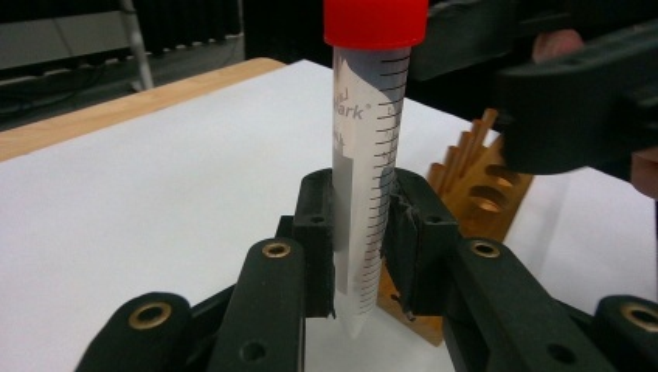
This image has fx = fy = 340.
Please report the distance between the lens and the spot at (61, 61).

Its depth is about 172.8 centimeters.

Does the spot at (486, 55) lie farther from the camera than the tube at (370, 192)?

Yes.

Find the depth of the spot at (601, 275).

That's 26.9 centimeters.

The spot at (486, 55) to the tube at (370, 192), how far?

My estimate is 9.3 centimeters.

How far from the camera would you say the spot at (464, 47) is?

The camera is 13.1 centimeters from the spot at (464, 47).

